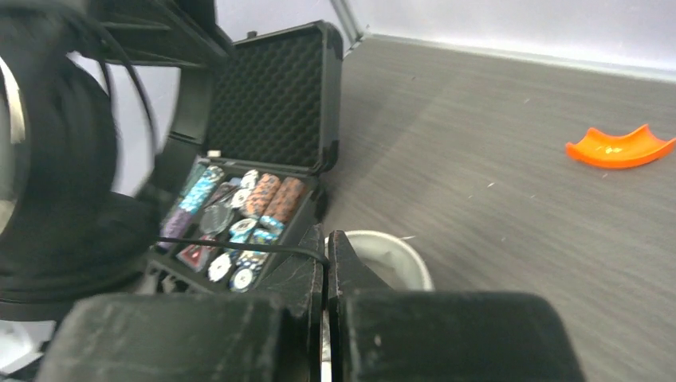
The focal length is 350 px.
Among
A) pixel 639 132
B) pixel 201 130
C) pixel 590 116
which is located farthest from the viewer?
pixel 590 116

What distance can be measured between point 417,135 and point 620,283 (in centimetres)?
30.9

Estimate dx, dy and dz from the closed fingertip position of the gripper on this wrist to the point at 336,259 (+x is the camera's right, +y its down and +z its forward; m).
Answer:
(0.004, 0.001, -0.044)

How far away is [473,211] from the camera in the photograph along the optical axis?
1.348 feet

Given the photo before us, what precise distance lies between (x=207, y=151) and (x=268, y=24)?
0.30 meters

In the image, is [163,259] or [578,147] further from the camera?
[163,259]

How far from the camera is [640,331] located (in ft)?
0.92

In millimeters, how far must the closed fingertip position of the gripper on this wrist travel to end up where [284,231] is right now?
324

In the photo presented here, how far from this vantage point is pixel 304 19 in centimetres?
77.0

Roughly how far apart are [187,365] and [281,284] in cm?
5.6

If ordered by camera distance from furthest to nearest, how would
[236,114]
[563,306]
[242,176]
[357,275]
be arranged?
[236,114]
[242,176]
[563,306]
[357,275]

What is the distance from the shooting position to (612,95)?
414mm

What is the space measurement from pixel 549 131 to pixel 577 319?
0.23 meters

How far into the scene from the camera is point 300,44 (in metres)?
0.52

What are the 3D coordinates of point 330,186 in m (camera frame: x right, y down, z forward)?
(-0.005, -0.014, 0.550)

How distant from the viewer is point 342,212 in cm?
50.8

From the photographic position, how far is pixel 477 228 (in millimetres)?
397

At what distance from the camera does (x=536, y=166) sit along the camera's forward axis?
406 mm

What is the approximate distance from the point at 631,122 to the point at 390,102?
1.096ft

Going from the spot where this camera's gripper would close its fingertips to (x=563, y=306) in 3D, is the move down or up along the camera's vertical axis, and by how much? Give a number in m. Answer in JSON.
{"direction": "down", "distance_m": 0.085}

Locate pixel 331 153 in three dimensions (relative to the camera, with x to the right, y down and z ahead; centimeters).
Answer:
(-0.4, -6.2, 50.6)

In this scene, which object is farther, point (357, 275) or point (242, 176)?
point (242, 176)

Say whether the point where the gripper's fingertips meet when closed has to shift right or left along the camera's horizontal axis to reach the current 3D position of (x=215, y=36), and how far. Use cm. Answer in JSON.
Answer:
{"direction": "left", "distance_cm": 7.0}

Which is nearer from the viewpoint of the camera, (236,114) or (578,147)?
(578,147)

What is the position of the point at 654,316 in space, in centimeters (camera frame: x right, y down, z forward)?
(26.4, 10.0, 28.1)

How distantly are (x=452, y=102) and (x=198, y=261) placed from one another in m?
0.46

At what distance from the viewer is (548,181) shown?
15.32 inches
